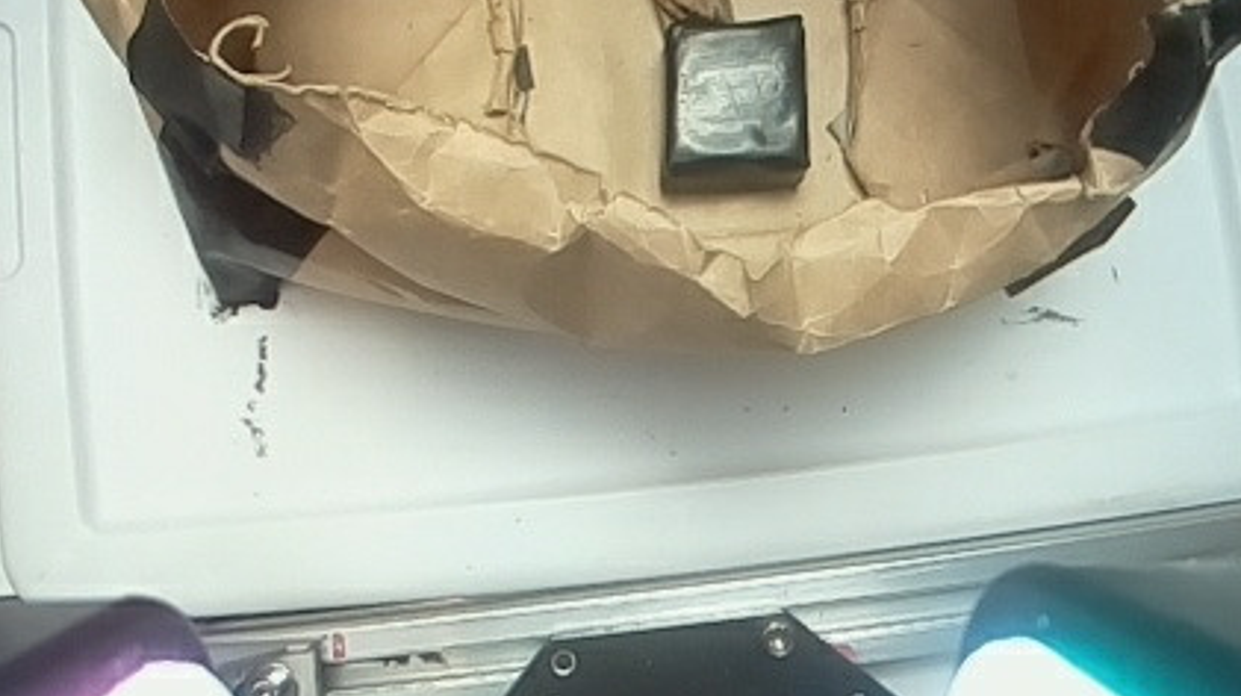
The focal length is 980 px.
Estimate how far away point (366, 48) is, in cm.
29.9
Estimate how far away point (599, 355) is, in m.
0.291
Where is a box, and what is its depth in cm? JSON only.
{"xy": [735, 101], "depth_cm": 27.5}
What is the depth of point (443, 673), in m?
0.284
